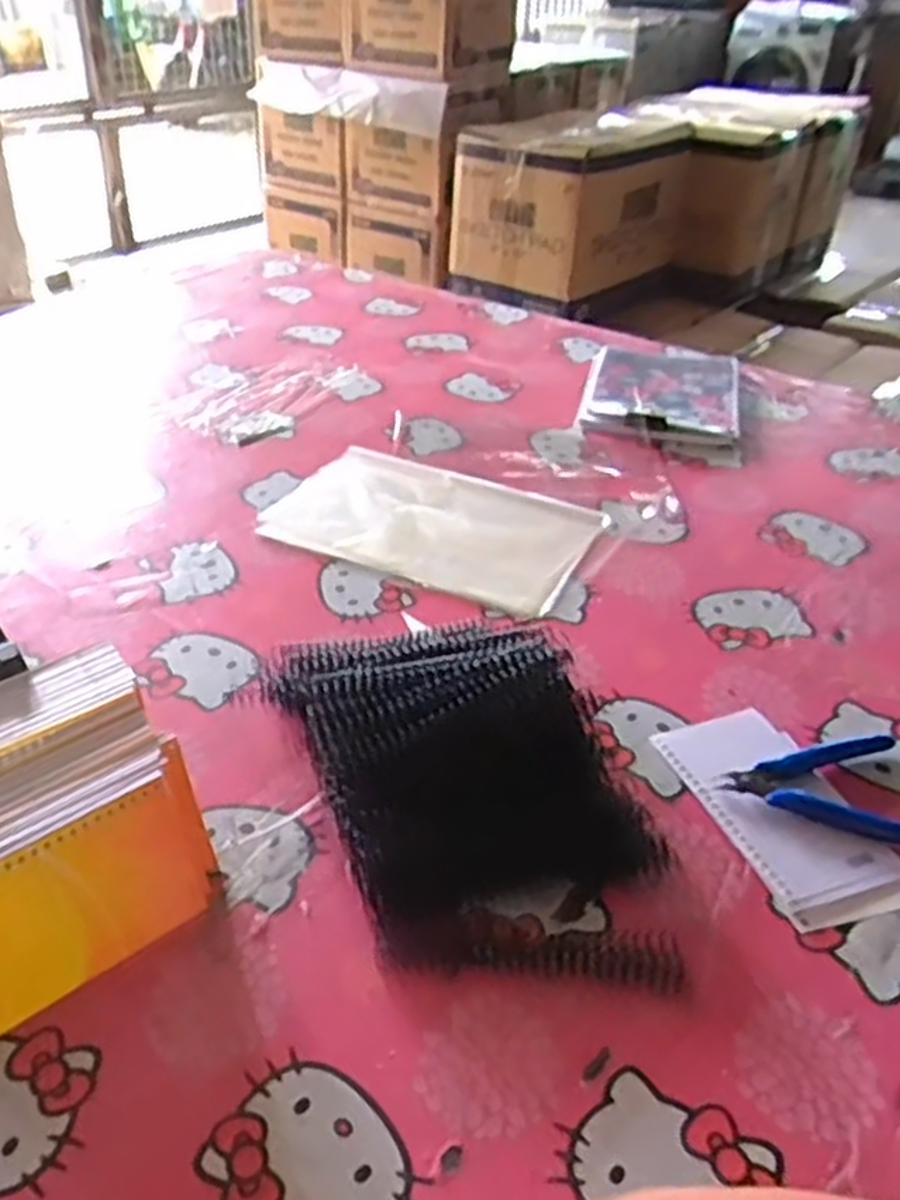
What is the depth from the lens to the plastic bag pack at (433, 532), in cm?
81.6
